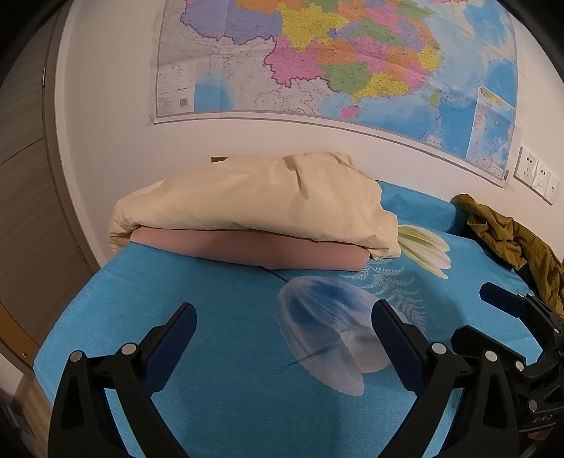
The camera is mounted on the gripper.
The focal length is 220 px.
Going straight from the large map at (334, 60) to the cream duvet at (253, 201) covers 32.9 cm.
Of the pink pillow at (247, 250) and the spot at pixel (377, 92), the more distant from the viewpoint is the spot at pixel (377, 92).
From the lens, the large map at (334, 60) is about 29.1 cm away.
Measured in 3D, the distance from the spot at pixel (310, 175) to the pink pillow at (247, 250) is 13.0 cm.
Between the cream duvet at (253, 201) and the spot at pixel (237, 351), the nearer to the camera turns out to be the spot at pixel (237, 351).
